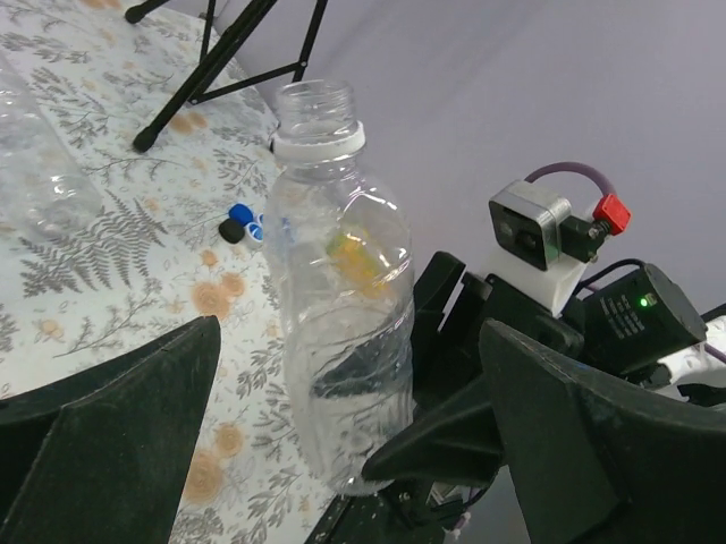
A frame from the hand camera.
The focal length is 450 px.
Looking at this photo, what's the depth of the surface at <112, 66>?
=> 53.8 cm.
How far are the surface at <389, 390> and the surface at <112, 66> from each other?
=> 55.1 cm.
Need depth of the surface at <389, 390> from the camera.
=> 20.6 cm.
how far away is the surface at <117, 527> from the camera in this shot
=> 8.9 cm.
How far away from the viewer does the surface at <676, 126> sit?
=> 59.3 cm.
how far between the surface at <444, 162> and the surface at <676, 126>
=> 32.0 cm.
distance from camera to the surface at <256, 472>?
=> 39.6 cm.
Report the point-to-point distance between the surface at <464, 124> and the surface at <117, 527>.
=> 72.1 cm.
